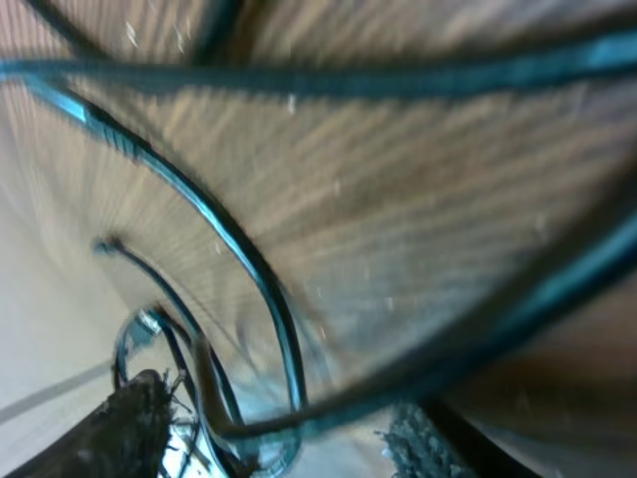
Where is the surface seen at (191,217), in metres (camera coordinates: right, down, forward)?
(-0.040, -0.007, 0.132)

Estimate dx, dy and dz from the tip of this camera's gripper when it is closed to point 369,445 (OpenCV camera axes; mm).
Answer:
(23, 31, 43)

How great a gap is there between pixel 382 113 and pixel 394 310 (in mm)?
42

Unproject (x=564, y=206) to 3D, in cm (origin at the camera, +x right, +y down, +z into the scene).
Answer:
(3.0, -0.4, 5.4)

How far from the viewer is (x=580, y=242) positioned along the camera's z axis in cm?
5.5

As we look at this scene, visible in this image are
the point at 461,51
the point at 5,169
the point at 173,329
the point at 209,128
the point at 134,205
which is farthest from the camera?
the point at 5,169

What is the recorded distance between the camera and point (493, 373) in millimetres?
80

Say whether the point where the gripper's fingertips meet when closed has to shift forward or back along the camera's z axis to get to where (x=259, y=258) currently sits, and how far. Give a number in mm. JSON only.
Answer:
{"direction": "forward", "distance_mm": 22}

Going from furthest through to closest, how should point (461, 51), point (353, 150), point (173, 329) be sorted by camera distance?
point (173, 329) → point (353, 150) → point (461, 51)

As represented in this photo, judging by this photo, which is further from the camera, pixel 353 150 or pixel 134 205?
pixel 134 205

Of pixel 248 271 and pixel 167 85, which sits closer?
pixel 167 85

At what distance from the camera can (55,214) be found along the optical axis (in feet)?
1.106

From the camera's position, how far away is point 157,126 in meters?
0.116

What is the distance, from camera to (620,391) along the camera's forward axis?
0.064 m

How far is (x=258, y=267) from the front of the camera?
4.63 inches

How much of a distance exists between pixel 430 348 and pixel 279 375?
86mm

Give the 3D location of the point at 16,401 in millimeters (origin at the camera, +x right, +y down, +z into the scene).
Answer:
(-473, 255, 636)

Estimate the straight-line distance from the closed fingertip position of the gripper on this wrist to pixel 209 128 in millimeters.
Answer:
63

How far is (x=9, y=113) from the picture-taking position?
241 millimetres

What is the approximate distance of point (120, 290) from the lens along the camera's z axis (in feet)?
1.025

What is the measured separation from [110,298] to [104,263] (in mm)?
95

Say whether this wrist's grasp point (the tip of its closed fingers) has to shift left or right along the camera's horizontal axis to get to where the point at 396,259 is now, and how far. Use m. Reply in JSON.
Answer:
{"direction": "right", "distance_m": 0.021}

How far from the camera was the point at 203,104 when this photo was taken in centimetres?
9.4

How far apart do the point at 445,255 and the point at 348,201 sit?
0.065ft

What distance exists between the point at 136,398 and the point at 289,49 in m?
0.066

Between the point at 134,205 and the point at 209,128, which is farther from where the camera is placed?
the point at 134,205

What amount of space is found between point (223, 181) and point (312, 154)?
36 millimetres
